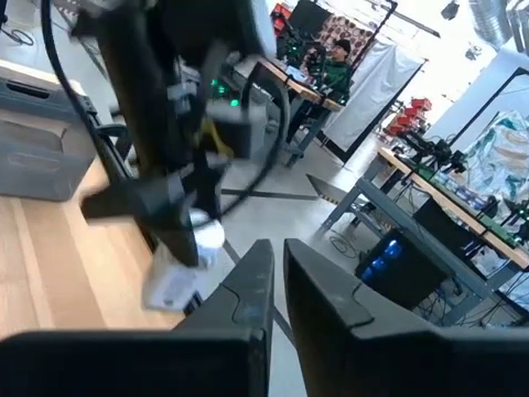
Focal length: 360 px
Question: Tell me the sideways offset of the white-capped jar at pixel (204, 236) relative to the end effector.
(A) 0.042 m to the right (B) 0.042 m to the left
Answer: B

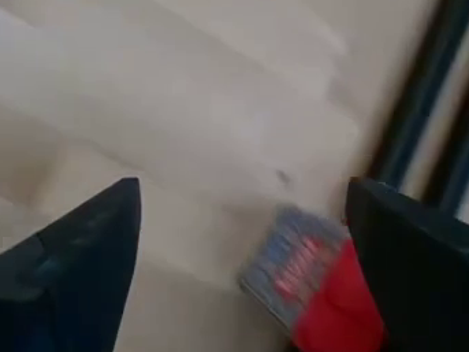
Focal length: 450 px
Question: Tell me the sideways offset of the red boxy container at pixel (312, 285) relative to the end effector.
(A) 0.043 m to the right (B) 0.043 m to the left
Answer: A

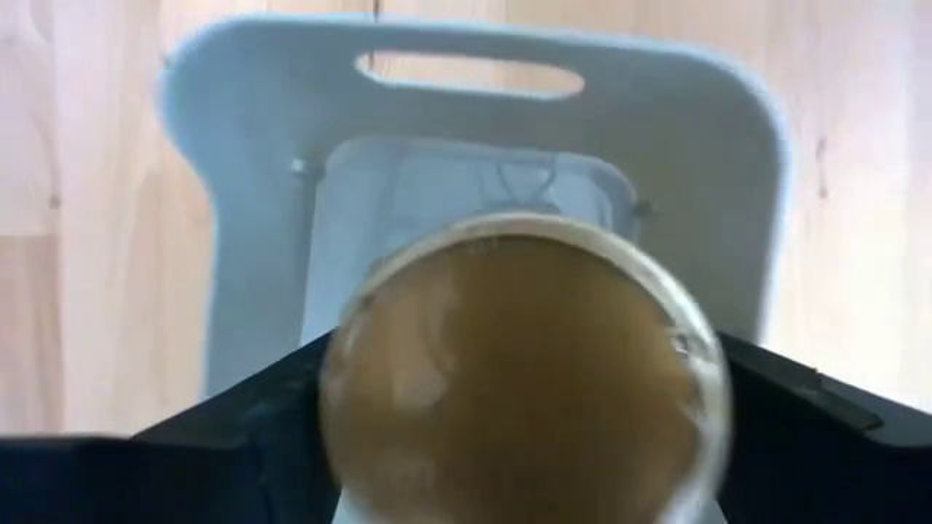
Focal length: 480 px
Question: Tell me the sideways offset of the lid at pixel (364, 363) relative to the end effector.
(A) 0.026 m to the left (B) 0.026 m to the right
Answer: A

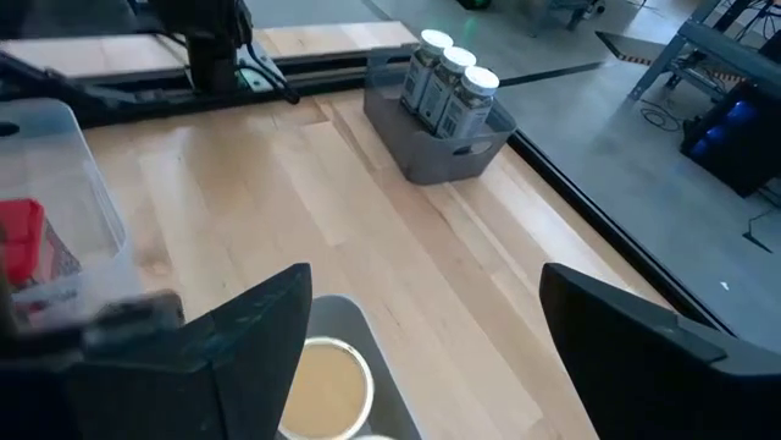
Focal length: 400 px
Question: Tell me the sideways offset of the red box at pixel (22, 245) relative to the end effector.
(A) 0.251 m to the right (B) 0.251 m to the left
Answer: B

